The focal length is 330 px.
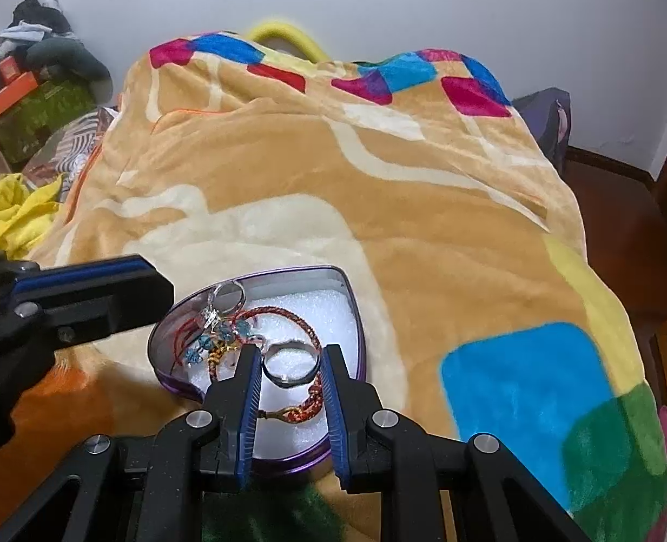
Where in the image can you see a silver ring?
[290,366]

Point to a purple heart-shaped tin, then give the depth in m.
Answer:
(354,305), 0.147 m

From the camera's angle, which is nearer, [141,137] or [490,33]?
[141,137]

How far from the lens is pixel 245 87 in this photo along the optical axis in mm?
447

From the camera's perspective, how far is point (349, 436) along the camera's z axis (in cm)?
7.4

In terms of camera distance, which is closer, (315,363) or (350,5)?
(315,363)

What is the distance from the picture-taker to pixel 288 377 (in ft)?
0.451

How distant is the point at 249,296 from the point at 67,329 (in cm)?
10.3

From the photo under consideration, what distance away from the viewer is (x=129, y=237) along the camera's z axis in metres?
0.223

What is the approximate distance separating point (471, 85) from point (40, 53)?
1690mm

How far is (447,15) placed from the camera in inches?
37.70

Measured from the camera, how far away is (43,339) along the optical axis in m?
0.056

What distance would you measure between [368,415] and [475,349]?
0.098m

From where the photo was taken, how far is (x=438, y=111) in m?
0.504

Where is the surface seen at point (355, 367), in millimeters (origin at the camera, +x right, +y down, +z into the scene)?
(9, 38, 130)

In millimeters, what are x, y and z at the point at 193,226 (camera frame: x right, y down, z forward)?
(-103, -33, 230)

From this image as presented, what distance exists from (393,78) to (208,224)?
510 millimetres

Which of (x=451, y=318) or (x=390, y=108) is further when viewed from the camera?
(x=390, y=108)

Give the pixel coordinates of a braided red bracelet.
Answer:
(297, 319)

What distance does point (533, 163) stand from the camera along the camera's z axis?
16.24 inches
